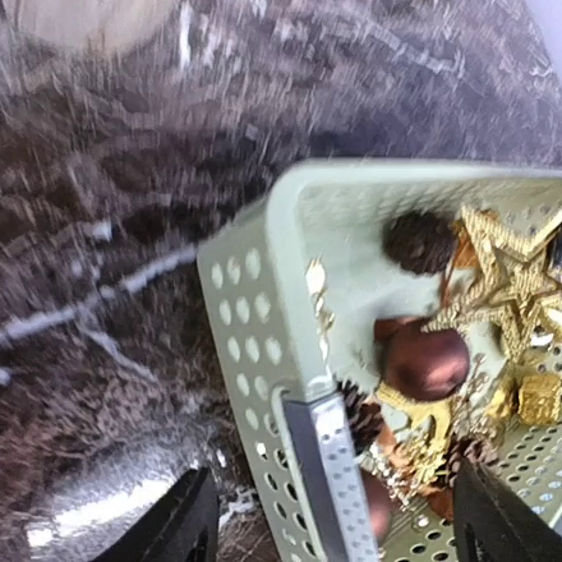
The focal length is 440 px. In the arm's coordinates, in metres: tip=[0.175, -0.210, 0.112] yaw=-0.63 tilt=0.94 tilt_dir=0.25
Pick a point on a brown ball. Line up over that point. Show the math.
Brown ball: at (427, 364)
Spot straight below the gripper: (177, 433)
Gap right in the image ≈ 0.114 m
Gap up in the image ≈ 0.029 m
Image right, in the arm's axes = (cos(yaw), sin(yaw)) = (cos(-0.63), sin(-0.63)) = (0.808, -0.589)
Image up, in the arm's axes = (-sin(yaw), cos(yaw)) = (0.589, 0.808)
Move = gap right · image right + gap up · image up = 0.114 · (0.808, -0.589) + 0.029 · (0.589, 0.808) = (0.109, -0.044) m
New position = tip + move = (0.175, -0.210) + (0.109, -0.044) = (0.284, -0.254) m
Distance to move = √(0.109² + (-0.044)²) = 0.118 m
Lined up before moving (within 0.02 m)? 0.118 ≥ 0.02, so no
